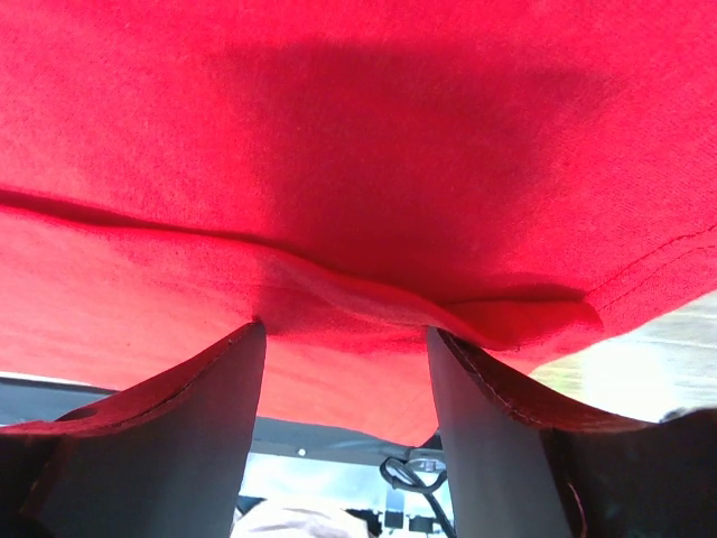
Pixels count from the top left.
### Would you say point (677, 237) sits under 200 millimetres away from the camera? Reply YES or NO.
YES

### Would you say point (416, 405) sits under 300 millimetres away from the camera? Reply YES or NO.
YES

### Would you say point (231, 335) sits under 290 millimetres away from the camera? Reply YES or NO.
YES

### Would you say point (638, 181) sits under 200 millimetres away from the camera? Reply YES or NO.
YES

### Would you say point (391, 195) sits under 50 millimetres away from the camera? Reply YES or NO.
NO

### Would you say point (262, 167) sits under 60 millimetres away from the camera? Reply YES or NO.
NO

